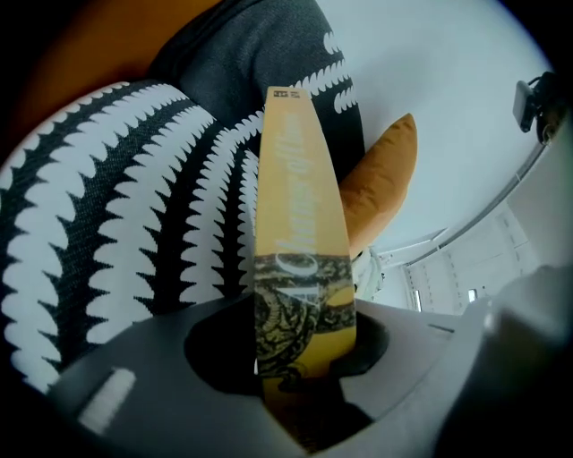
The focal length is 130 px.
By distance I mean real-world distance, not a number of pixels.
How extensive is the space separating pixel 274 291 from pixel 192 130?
22.4 cm

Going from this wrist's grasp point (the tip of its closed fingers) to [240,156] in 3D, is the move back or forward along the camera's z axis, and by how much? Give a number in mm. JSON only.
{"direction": "forward", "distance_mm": 126}

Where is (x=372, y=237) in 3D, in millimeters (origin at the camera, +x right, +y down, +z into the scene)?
(209, 25, 297)

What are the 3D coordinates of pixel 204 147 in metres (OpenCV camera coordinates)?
(-0.114, -0.112, 0.155)

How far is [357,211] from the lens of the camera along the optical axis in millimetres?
280

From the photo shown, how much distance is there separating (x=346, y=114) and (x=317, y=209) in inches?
12.93

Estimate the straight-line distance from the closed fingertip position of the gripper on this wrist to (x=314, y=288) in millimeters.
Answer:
35

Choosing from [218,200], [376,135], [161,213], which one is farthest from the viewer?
[376,135]

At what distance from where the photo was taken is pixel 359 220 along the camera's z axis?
0.28 m

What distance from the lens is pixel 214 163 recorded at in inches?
6.48

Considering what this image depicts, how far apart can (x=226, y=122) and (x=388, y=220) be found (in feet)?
1.38

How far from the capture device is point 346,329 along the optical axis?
2.86 inches

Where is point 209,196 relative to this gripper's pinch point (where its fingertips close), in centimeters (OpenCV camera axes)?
(-9.7, -9.0, 3.4)

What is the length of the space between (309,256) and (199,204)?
0.12 meters

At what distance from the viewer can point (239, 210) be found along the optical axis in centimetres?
18.0

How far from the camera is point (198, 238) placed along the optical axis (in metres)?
0.12

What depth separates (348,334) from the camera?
71 mm

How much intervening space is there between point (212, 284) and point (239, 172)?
18.0cm

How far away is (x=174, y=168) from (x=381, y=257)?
1901 mm

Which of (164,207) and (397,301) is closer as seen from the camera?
(164,207)

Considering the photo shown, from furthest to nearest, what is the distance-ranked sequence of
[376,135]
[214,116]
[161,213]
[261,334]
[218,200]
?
1. [376,135]
2. [214,116]
3. [218,200]
4. [161,213]
5. [261,334]

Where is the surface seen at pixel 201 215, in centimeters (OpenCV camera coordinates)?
(-8.7, -1.3, 12.6)

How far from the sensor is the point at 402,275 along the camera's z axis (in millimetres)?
3670

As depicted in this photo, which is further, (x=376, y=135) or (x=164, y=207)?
(x=376, y=135)

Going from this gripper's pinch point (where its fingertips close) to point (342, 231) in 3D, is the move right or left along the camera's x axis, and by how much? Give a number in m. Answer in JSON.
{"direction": "right", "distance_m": 0.033}

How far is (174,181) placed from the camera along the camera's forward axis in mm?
107
